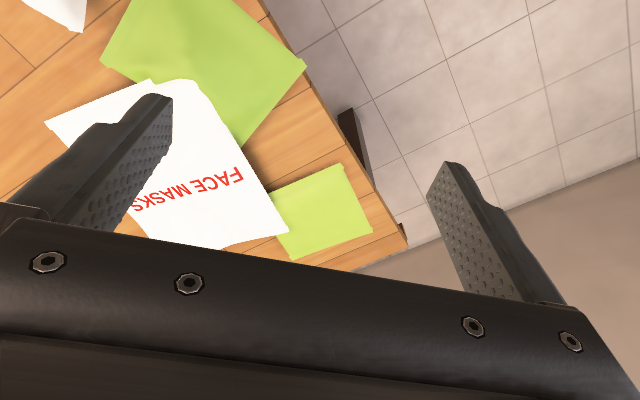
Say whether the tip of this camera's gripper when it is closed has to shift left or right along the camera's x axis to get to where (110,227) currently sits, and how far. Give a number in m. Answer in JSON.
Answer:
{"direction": "left", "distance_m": 0.055}

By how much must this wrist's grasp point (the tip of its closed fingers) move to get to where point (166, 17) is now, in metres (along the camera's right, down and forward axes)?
(-0.246, -0.276, 0.439)

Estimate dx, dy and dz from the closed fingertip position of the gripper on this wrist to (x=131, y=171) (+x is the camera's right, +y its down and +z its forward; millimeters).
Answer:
(-53, 12, -42)

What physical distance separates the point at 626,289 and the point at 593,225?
1.025 ft

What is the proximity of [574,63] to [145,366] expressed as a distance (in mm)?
1732

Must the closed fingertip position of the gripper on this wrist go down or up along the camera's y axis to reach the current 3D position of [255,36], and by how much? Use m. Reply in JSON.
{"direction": "up", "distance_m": 0.260}

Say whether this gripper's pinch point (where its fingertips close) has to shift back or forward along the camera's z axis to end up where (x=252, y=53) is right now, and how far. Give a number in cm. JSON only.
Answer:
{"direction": "forward", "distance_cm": 48.6}

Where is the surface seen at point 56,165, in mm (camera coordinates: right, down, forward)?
(-65, -9, 90)

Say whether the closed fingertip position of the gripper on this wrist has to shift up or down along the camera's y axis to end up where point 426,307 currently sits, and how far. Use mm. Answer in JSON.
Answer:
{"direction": "down", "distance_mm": 40}

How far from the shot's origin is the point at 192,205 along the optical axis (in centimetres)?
82.6

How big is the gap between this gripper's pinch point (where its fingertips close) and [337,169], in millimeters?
634

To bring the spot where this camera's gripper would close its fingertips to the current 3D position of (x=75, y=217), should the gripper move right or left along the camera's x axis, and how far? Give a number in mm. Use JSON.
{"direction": "left", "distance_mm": 51}

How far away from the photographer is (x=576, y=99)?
1.455 m

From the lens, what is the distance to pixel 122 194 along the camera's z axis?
0.104 meters

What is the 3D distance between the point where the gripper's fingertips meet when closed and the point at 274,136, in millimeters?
604

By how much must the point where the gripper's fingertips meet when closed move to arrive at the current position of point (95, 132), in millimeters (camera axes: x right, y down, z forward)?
(-61, 1, -46)

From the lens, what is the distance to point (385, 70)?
137.5cm

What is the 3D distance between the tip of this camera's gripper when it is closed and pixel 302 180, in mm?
641

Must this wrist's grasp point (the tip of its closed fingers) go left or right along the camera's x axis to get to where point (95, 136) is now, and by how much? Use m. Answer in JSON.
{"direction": "left", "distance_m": 0.060}

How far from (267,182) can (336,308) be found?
75.6 cm
